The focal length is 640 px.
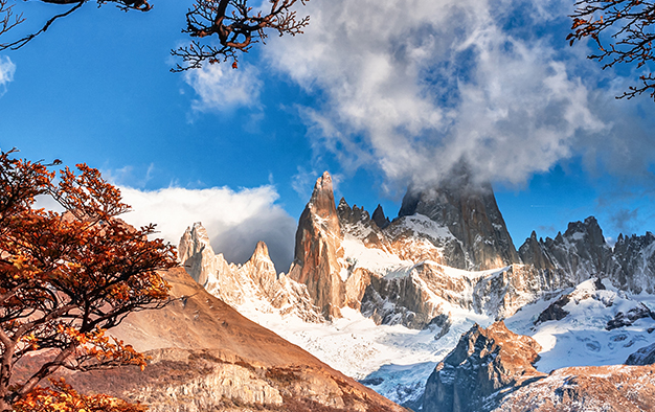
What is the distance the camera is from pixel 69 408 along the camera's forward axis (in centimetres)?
1292

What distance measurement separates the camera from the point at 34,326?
12.6 metres

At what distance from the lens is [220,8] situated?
17.1 feet

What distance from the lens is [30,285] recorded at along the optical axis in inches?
487

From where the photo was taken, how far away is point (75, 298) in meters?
12.9

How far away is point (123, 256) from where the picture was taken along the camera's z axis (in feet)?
41.4
